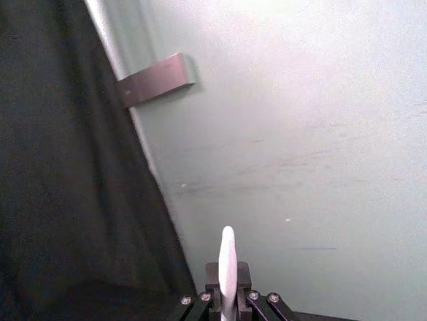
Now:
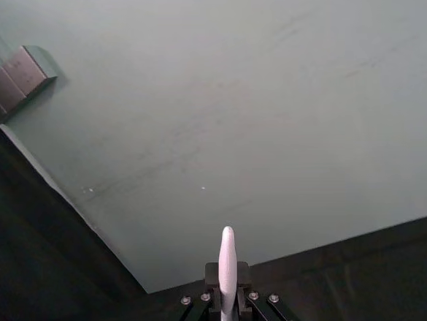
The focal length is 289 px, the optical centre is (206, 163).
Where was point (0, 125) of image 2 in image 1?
[130, 108]
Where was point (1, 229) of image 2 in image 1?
[105, 194]
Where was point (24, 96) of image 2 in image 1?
[163, 92]
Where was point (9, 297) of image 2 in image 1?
[93, 252]
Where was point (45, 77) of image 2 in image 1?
[186, 82]
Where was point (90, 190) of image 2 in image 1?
[182, 185]
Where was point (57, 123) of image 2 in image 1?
[178, 121]
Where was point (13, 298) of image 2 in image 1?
[96, 254]
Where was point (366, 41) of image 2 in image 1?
out of view
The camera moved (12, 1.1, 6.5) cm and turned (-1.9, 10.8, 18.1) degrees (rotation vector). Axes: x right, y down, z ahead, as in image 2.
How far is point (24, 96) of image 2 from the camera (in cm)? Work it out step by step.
In image 1: (163, 92)
Lens distortion: small
With the camera's turn undone = (163, 92) rotated by (1.9, -10.8, -18.1) degrees = (82, 105)
Disparity in x = 82 - 24 = 58 px
Pixels from centre = 82 - 206 = -124 px
Depth = (focal length * move right - pixels from centre * move ahead) / disparity = (289 * 12 - (-124) * 6.5) / 58 = (3468 - (-806)) / 58 = 4274 / 58 = 73.7 cm
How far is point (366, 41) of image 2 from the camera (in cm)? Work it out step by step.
In image 1: out of view, so can't triangulate
Depth by eye: about 55.7 cm
